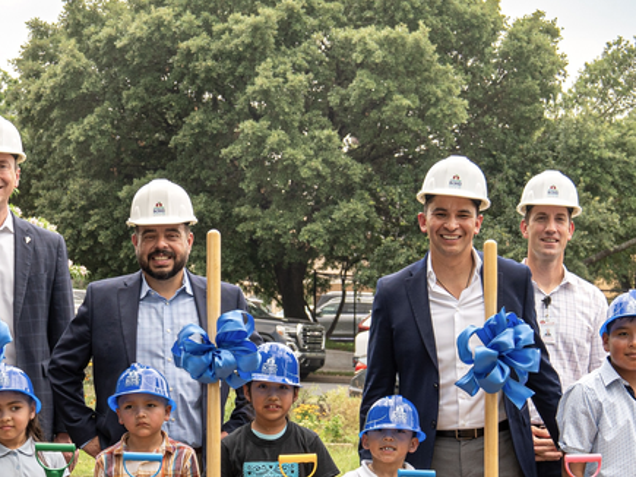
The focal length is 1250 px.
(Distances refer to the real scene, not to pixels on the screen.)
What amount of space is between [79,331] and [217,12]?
19.6 m

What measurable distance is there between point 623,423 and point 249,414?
1.46 metres

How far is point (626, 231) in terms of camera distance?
26720 mm

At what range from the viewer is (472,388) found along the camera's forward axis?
428 centimetres

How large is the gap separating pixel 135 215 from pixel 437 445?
1443 mm

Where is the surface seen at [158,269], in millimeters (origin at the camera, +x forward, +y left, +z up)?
(4828, 619, -122)

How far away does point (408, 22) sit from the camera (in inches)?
970

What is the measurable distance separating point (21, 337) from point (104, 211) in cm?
1847

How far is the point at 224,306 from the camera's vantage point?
488 centimetres

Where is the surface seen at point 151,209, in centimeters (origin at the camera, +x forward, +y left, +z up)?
(476, 64, 11)

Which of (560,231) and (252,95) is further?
(252,95)

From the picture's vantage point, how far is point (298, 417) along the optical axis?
12932 millimetres

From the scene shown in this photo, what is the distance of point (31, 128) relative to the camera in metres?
25.5

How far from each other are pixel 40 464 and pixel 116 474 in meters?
0.34

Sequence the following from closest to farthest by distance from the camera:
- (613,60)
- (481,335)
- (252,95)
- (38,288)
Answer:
(481,335) → (38,288) → (252,95) → (613,60)

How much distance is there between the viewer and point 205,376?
13.9 ft

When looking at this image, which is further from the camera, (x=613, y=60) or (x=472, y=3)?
(x=613, y=60)

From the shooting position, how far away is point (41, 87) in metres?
24.6

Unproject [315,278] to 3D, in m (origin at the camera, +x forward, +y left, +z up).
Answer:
(26.75, 0.07, -0.86)

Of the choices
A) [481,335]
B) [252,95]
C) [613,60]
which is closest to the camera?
[481,335]

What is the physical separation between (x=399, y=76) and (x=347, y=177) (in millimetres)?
2173

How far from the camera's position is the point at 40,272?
5.13 metres

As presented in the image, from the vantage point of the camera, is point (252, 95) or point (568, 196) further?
point (252, 95)
